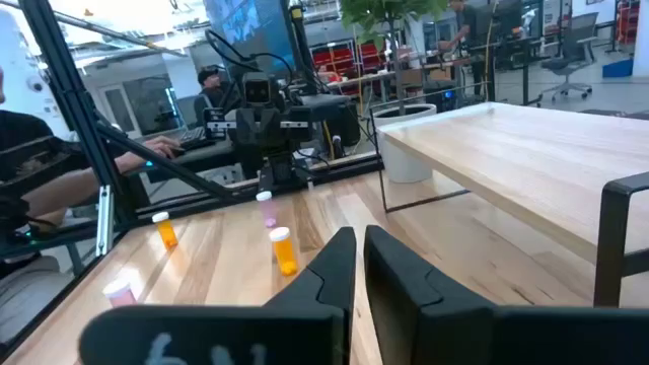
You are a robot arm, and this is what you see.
Query: Estimate the distance from the camera to the spot at (95, 70). Answer in m. Reply in plain English.
Result: The camera is 3.71 m from the spot at (95, 70).
Query: Of the spot at (137, 263) and the spot at (407, 149), which one is farther from the camera? Reply in plain English.
Result: The spot at (137, 263), by depth.
Query: How far apart, point to point, are the spot at (92, 24) and the spot at (344, 100) in m? Reply in plain English.
Result: My estimate is 3.84 m.
Query: Give an estimate of the distance between the spot at (407, 149) and the spot at (137, 263). Answer in m. Reply in plain English.
Result: Somewhere around 0.49 m.
